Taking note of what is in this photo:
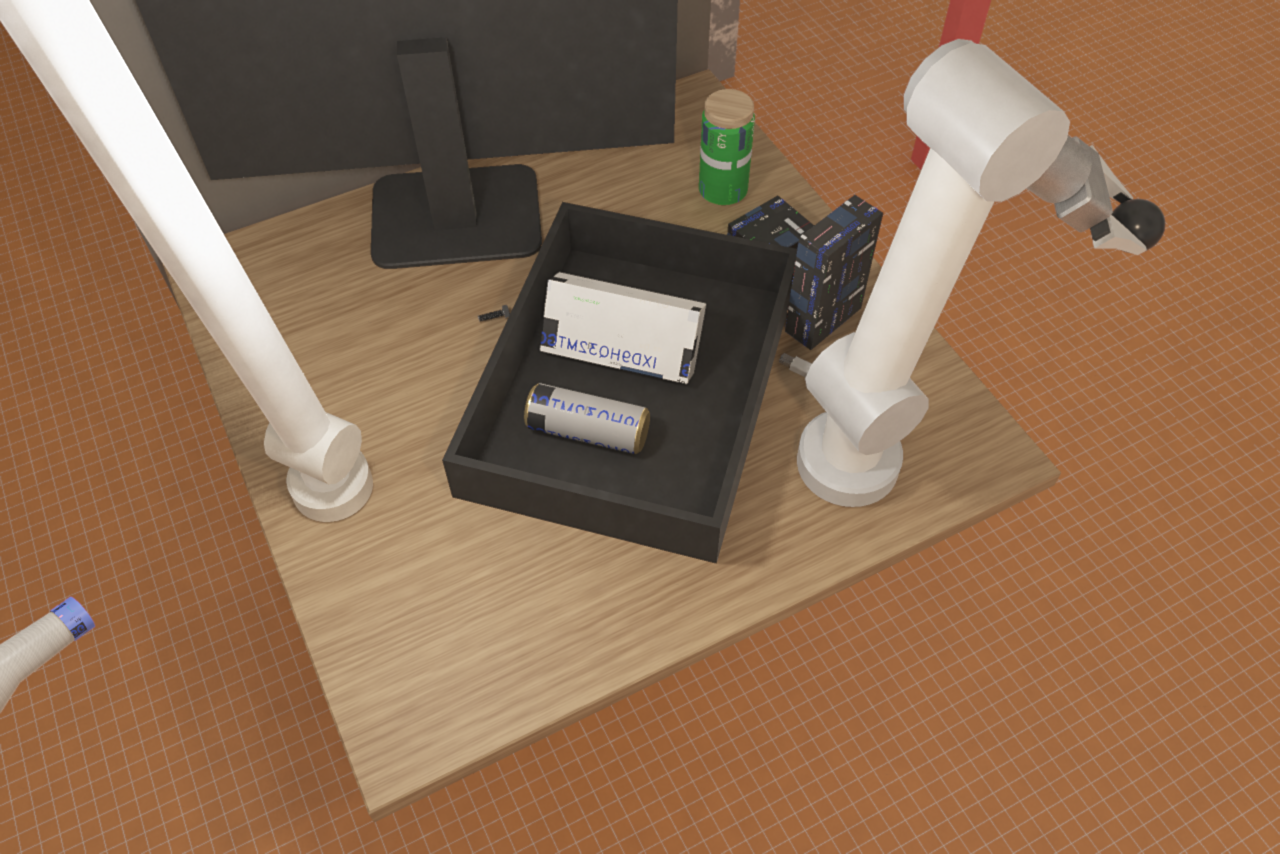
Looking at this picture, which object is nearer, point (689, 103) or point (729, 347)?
point (729, 347)

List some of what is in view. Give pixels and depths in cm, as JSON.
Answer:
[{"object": "bolt", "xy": [495, 314], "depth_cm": 138.3}, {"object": "ball", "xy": [1141, 220], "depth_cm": 116.0}]

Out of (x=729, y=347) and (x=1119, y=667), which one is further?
(x=1119, y=667)

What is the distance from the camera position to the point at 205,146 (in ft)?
4.430

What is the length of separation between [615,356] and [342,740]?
51.4cm

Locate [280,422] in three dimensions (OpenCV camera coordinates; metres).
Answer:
(-0.347, -0.004, 1.090)

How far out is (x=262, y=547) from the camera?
2113 mm

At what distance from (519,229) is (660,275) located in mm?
197

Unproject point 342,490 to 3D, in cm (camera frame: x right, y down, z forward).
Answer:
(-31.9, 6.8, 121.0)

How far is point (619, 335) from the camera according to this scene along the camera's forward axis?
4.272 ft

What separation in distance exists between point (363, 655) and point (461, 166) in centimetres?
60.6

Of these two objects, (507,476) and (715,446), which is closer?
(507,476)

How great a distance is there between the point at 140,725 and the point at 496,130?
1.223 metres

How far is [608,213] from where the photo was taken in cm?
139.2

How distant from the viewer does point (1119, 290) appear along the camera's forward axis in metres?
2.469

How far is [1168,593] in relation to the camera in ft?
6.719

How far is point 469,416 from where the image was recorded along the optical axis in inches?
47.87

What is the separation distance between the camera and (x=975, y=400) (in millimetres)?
1318
